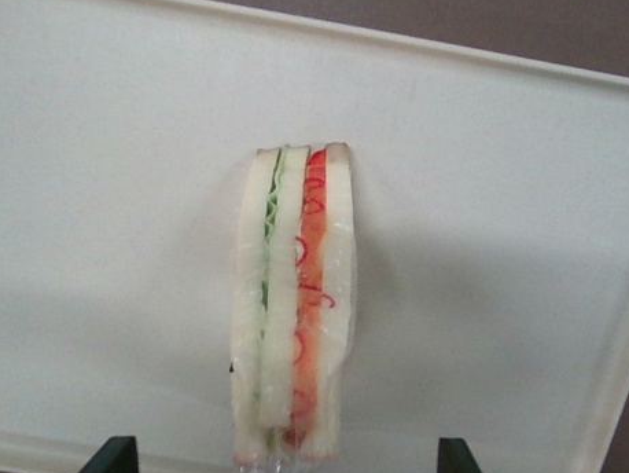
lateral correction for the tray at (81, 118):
left
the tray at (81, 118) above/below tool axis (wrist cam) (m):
0.112 up
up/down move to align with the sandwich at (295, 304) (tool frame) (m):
0.034 up
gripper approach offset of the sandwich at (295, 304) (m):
0.051
